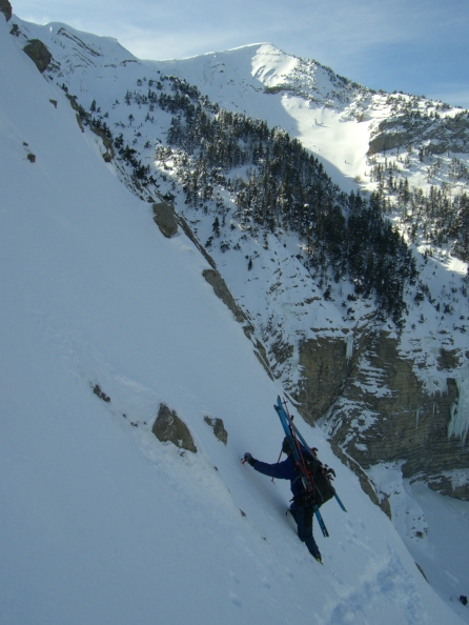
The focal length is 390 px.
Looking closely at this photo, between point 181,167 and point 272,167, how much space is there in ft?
45.9

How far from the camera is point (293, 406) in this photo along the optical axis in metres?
17.4

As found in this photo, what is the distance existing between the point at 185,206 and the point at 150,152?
1902 cm

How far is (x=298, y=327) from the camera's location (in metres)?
34.9

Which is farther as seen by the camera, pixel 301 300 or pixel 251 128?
pixel 251 128

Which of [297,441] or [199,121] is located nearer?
[297,441]

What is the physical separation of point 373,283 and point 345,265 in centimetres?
411

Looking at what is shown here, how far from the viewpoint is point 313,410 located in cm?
3488

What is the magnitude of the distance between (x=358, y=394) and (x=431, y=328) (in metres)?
11.8

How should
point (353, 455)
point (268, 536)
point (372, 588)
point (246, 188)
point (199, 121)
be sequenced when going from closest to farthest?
point (268, 536)
point (372, 588)
point (353, 455)
point (246, 188)
point (199, 121)

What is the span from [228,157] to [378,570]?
59.9 meters

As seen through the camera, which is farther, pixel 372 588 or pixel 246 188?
pixel 246 188

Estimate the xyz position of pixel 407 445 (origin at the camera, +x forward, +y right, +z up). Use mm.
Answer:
(37727, 16895, -12972)

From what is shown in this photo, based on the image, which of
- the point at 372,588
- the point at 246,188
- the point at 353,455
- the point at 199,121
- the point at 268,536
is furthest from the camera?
the point at 199,121

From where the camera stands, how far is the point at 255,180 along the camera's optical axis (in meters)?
53.6

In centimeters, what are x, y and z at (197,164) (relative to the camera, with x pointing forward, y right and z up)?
(5649, -550, 2183)

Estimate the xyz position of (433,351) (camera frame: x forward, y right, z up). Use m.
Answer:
(39.43, 20.48, -4.04)

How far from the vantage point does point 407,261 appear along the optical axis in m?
48.9

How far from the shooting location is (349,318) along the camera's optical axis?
125 ft

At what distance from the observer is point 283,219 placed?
48.4 meters

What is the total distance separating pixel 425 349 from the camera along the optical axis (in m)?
39.2

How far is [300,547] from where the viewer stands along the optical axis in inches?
305

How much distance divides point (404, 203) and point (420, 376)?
4395 cm
